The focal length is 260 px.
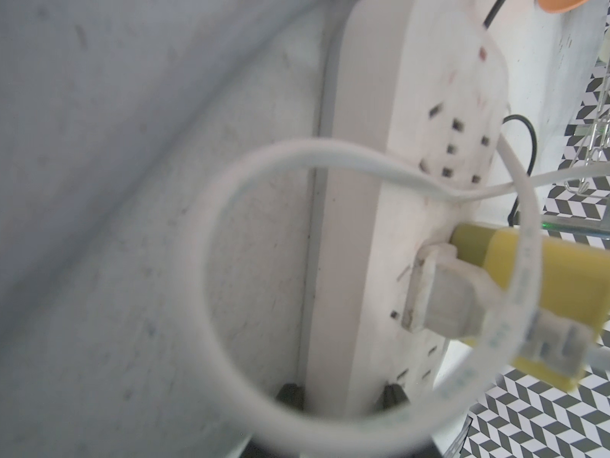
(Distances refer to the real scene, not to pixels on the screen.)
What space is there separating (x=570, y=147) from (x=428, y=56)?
63.3 cm

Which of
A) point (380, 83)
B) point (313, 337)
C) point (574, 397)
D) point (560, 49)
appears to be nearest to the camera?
point (380, 83)

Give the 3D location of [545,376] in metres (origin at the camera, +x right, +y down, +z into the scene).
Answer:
(0.084, 0.048, 0.083)

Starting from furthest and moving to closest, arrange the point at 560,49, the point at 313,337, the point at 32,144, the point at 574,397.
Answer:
the point at 574,397
the point at 560,49
the point at 313,337
the point at 32,144

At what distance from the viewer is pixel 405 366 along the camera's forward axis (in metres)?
0.105

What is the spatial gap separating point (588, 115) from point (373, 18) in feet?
2.162

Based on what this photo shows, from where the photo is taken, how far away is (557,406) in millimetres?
470

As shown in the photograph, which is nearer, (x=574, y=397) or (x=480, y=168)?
(x=480, y=168)

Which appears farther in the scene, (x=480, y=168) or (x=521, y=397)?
(x=521, y=397)

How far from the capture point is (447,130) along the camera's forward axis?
82 mm

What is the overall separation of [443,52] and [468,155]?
3.9 centimetres

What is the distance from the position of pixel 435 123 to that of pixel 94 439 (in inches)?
4.67

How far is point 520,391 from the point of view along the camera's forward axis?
514 mm

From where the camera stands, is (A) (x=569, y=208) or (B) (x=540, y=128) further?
(A) (x=569, y=208)

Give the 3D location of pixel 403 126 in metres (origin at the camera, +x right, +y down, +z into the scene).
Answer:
(0.027, -0.026, 0.069)

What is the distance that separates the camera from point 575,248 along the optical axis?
0.271ft

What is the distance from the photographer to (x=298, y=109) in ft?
0.230

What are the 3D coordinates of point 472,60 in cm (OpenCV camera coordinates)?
(5.6, -5.2, 8.4)

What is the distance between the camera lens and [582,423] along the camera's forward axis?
0.443 m

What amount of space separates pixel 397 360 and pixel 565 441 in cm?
67.8

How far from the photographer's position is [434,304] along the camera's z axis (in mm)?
95

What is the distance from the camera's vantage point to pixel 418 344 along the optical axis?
0.109m

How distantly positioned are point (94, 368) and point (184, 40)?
6.7cm
